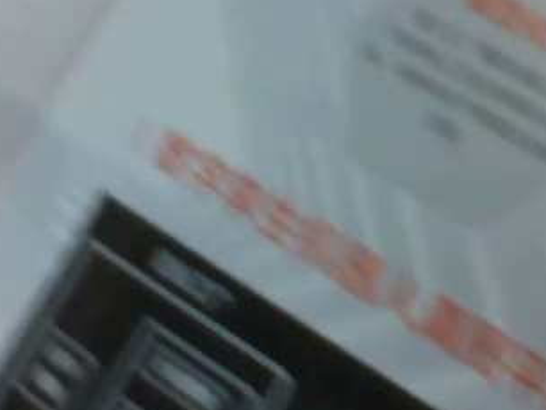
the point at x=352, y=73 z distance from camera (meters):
0.160
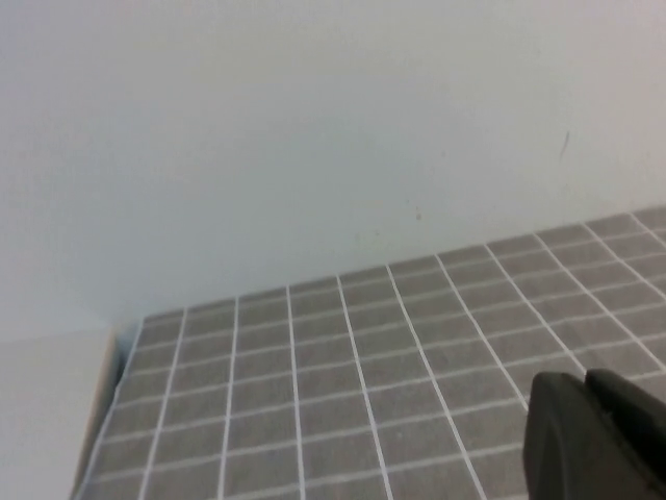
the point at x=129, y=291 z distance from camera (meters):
0.584
